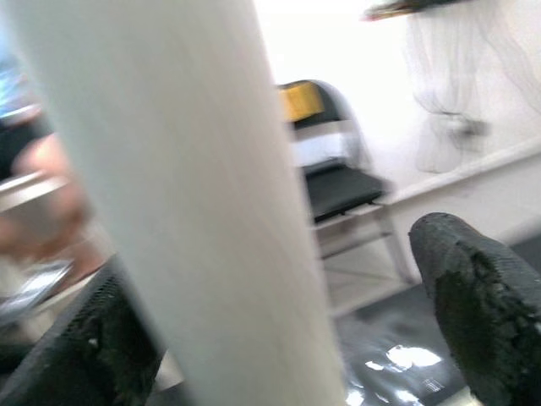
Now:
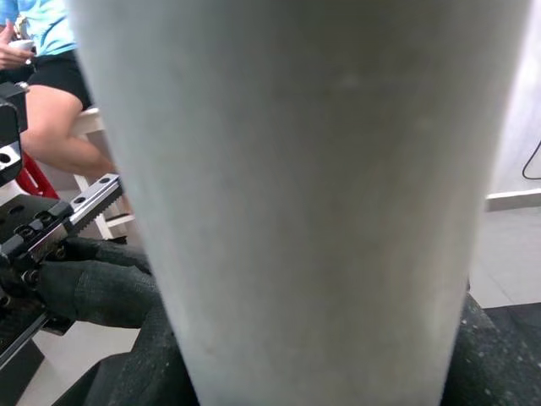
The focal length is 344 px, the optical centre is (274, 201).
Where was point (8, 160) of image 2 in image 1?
out of view
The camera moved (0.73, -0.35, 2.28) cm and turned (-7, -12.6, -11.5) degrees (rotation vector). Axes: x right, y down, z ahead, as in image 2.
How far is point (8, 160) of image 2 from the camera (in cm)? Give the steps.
Same point in image 1: out of view, so can't triangulate
Depth ≈ 15.2 cm
